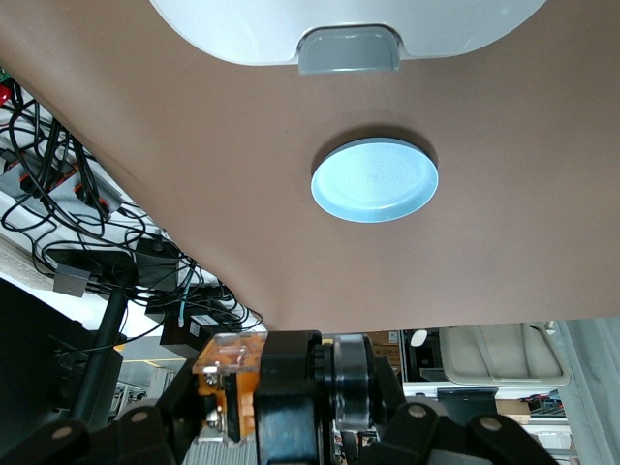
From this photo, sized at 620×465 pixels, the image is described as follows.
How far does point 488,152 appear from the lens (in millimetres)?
518

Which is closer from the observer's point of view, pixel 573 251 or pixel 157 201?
pixel 157 201

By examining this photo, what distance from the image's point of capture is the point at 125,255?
81.9 centimetres

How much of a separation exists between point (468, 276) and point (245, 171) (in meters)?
0.562

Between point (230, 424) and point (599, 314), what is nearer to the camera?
point (230, 424)

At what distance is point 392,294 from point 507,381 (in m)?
0.788

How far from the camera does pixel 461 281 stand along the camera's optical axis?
0.868m

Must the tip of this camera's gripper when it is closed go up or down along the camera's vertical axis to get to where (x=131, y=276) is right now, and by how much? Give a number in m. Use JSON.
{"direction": "down", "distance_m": 0.038}

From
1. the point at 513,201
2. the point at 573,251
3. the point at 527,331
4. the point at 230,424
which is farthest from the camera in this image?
the point at 527,331

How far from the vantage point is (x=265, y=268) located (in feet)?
2.768

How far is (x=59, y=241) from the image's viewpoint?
0.768 m

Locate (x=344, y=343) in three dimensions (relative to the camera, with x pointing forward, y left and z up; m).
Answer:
(0.141, -0.012, -0.041)

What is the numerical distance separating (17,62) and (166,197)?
0.262m

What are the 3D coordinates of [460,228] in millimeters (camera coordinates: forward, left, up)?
(679, -270, 11)

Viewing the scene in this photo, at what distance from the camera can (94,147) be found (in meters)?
0.534

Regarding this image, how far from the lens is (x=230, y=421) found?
128 millimetres

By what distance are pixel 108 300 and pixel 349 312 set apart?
63.7 centimetres

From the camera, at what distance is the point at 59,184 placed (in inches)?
22.62

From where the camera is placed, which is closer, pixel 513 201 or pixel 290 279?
pixel 513 201

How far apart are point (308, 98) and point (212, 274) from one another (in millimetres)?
565

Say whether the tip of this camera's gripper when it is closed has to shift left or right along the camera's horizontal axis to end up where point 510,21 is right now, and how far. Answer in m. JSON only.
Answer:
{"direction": "right", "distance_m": 0.128}

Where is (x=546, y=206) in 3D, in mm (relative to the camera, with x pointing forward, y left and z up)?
(617, -390, 45)

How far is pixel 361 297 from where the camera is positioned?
0.967m

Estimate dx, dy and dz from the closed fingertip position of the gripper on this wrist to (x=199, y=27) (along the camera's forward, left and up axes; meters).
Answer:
(0.062, 0.058, 0.185)

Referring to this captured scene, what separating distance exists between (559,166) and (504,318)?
0.656 metres

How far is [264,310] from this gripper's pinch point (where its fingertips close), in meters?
0.924

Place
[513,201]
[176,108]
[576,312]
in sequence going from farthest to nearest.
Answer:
[576,312], [513,201], [176,108]
